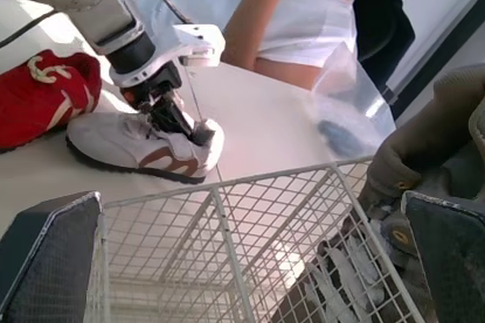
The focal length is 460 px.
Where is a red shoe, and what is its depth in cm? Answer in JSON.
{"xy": [32, 100], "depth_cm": 40.9}
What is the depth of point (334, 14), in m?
0.90
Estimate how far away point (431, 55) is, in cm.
100.5
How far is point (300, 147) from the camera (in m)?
0.68
